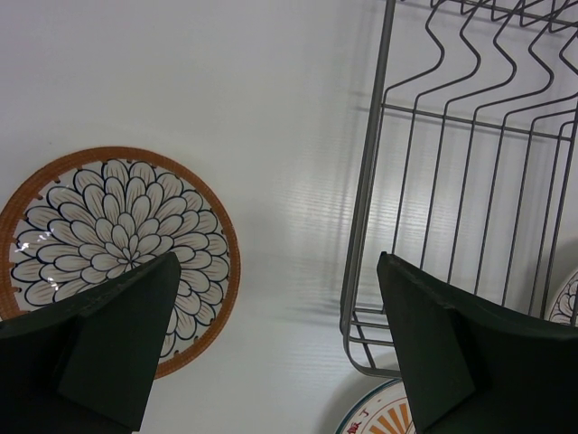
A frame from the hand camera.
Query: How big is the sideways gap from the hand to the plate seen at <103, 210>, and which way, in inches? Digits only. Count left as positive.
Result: +6.4
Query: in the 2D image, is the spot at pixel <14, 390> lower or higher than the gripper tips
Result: lower
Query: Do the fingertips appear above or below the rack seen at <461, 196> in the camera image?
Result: below
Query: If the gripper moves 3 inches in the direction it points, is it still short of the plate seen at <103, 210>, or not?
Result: yes
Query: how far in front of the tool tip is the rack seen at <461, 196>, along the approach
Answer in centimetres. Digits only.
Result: 16.3
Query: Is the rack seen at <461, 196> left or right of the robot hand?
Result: right
